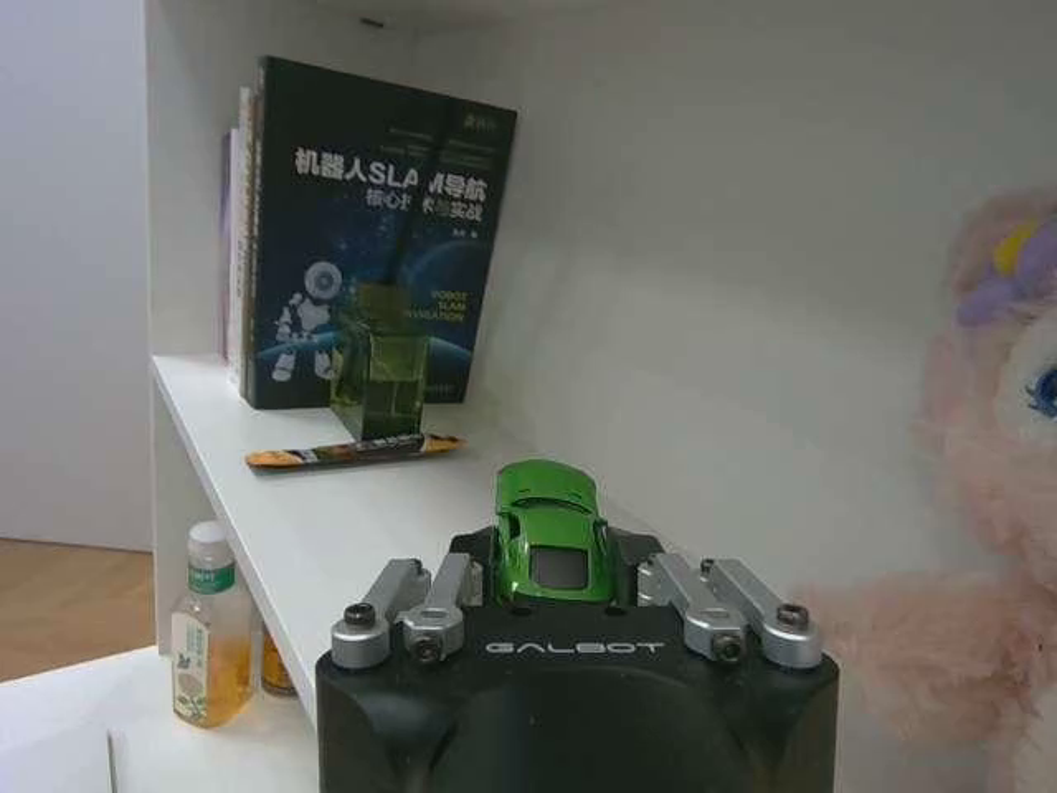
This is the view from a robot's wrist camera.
Estimate the physical length of the green diffuser bottle from the picture.
a: 2.3 cm b: 6.6 cm c: 3.9 cm d: 11.3 cm
d
